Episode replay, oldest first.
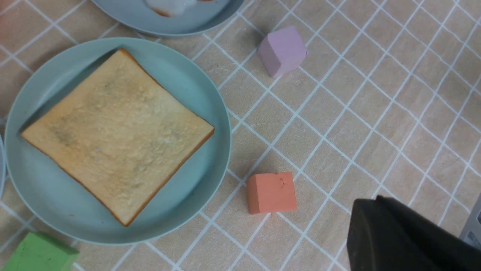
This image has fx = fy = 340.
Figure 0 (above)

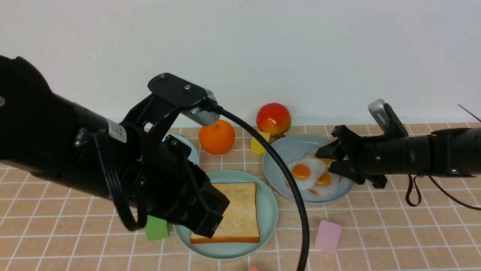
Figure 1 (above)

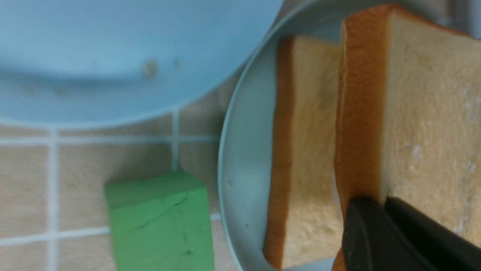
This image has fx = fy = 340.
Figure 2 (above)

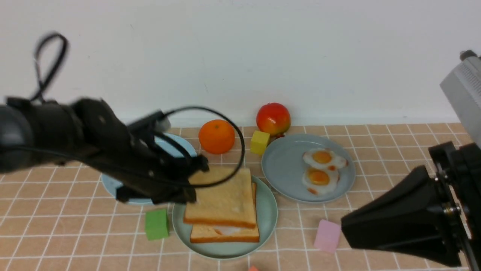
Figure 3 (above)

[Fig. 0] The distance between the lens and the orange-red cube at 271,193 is 30.2 centimeters.
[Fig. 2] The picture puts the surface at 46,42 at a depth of 13.6 centimeters.
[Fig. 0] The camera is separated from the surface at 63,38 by 33.0 centimeters.
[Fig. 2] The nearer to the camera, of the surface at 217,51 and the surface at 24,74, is the surface at 24,74.
